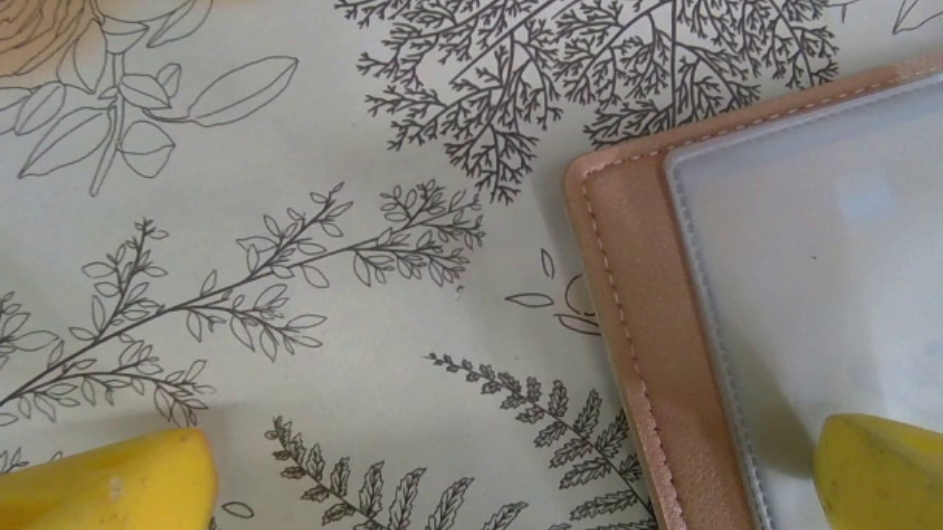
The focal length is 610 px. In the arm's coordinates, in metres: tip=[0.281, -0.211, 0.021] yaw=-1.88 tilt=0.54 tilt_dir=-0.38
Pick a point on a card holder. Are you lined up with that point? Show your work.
Card holder: at (659, 206)
Where the gripper would land: (511, 441)
Gap right in the picture: about 0.025 m
Gap up in the picture: about 0.039 m
Picture right, in the arm's axes = (cos(yaw), sin(yaw)) = (cos(-1.88), sin(-1.88)) = (-0.304, -0.953)
Picture up, in the arm's axes = (-sin(yaw), cos(yaw)) = (0.953, -0.304)
Move = gap right * picture right + gap up * picture up = 0.025 * (-0.304, -0.953) + 0.039 * (0.953, -0.304) = (0.030, -0.036) m
Goal = tip + move = (0.281, -0.211) + (0.030, -0.036) = (0.311, -0.247) m
Distance to move = sqrt(0.030^2 + (-0.036)^2) = 0.047 m
Lined up (within 0.02 m)? 0.047 >= 0.02, so no
